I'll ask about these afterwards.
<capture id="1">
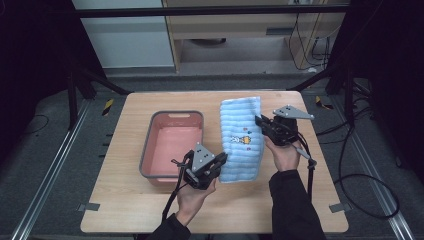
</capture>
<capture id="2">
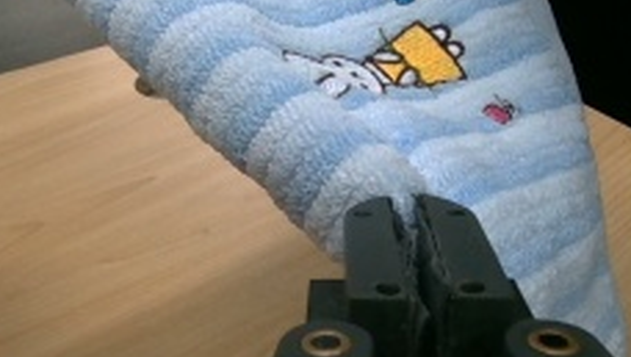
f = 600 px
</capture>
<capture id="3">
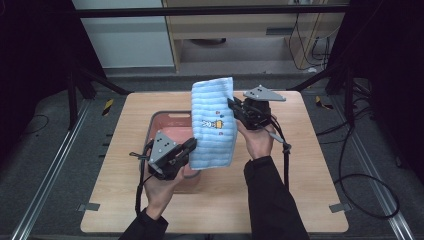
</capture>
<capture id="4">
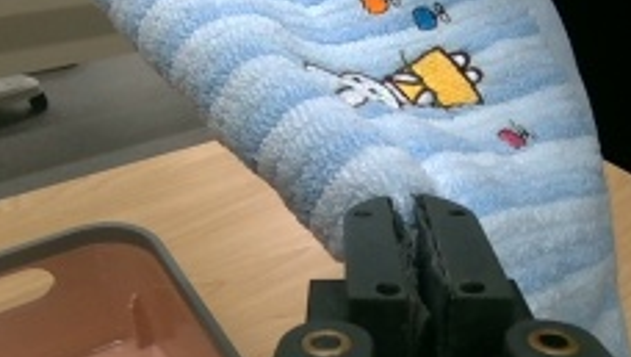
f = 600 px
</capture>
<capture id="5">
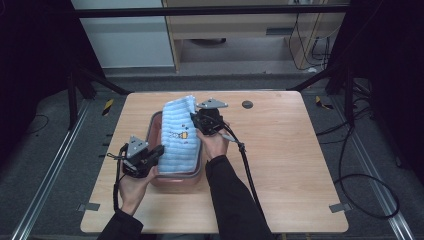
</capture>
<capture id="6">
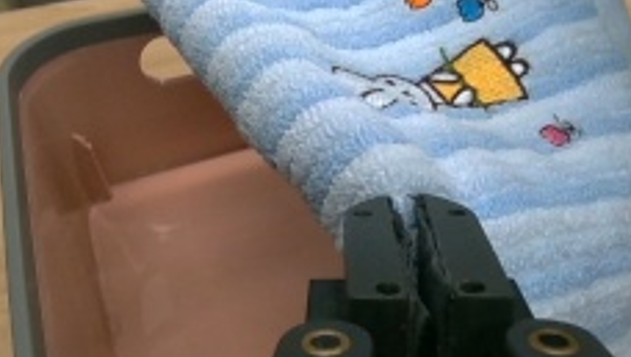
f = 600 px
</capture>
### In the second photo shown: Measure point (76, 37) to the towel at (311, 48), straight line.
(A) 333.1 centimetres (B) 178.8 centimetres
B

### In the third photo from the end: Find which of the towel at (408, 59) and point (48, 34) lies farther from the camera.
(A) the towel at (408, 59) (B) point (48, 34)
B

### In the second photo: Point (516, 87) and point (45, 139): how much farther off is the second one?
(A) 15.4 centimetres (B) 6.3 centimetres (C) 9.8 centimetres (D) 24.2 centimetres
D

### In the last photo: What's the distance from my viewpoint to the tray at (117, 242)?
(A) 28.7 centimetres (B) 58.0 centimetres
A

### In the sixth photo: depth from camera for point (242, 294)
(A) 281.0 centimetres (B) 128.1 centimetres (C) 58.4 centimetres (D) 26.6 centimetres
D

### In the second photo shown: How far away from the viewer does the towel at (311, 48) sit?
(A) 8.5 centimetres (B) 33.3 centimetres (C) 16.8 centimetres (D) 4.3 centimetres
C

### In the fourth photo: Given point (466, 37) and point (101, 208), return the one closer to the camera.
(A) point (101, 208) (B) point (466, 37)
B

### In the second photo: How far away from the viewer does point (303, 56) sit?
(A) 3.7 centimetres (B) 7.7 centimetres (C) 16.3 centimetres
C

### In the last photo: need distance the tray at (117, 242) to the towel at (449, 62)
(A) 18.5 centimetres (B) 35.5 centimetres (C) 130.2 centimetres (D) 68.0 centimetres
A

